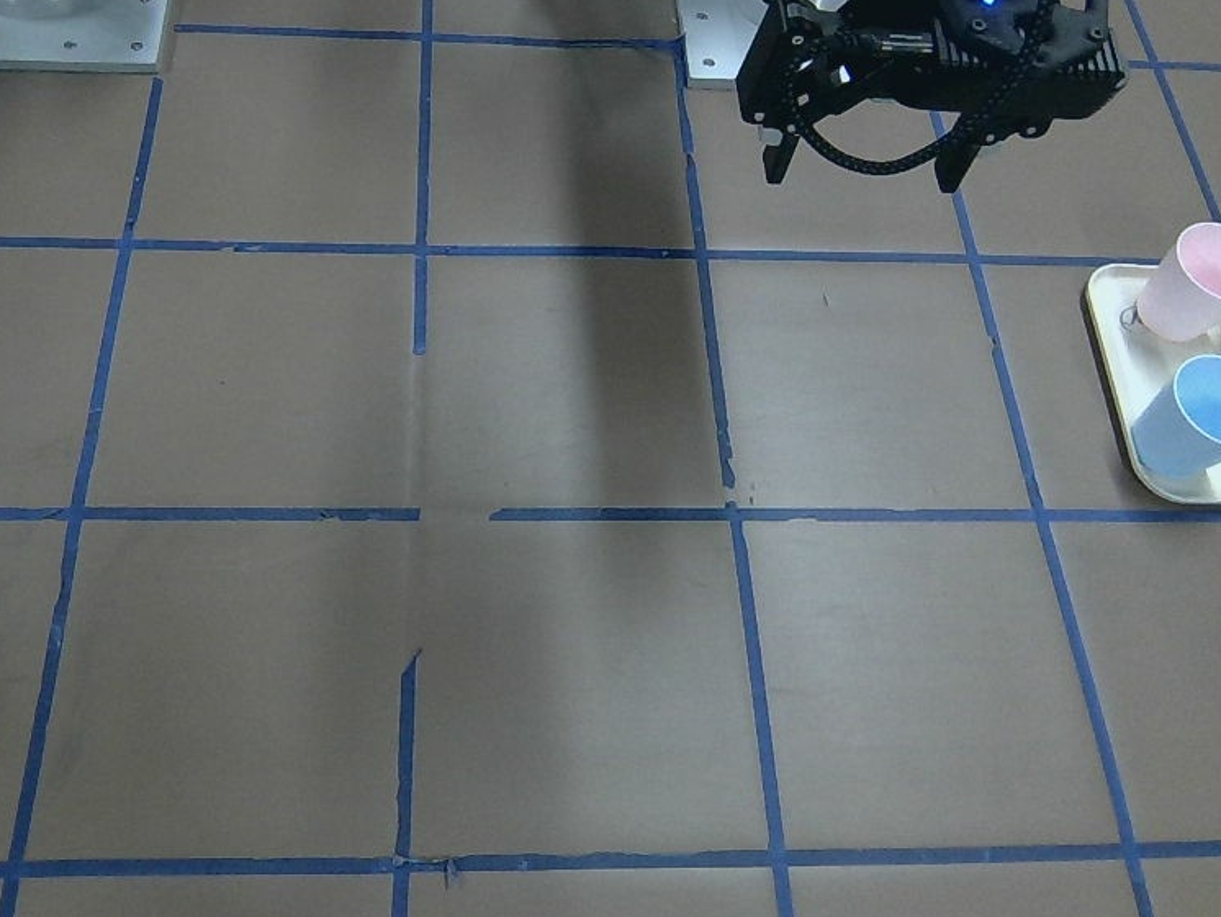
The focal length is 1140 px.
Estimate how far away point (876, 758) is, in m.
0.777
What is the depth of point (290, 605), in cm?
81.1
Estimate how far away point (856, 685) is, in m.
0.802
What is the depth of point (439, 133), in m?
1.031
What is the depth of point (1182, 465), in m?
0.865
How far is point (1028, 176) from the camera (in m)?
1.038
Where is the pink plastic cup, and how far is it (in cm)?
(1210, 269), 94.3 cm
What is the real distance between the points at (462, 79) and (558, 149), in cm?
12.1
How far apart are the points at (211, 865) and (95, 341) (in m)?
0.407
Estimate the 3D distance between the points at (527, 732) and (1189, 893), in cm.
44.3
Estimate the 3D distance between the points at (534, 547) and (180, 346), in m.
0.325
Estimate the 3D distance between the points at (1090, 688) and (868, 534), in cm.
18.1
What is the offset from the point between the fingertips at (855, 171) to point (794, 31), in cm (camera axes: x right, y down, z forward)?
-5.5, -4.8, -9.2
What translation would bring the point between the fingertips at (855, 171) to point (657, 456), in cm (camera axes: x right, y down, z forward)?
-6.7, 17.8, 28.3
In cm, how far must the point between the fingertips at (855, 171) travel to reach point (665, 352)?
35.2
